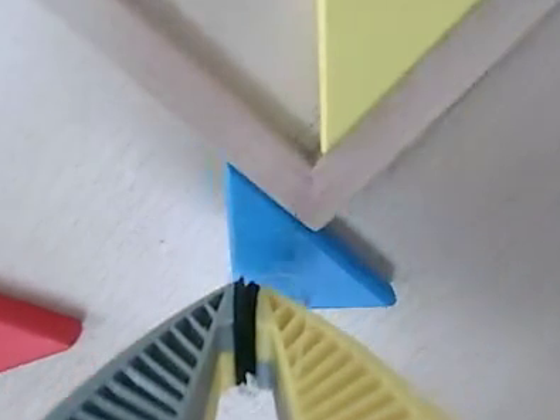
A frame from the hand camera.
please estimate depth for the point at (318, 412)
That's 0.094 m.
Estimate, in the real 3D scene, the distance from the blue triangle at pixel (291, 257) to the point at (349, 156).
About 0.025 m apart.
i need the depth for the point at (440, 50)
0.118 m or so.
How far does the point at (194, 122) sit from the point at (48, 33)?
My estimate is 0.032 m.
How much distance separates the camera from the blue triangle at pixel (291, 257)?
Close to 0.137 m.
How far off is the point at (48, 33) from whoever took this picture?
It's roughly 0.121 m from the lens.
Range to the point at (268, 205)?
It's about 0.132 m away.
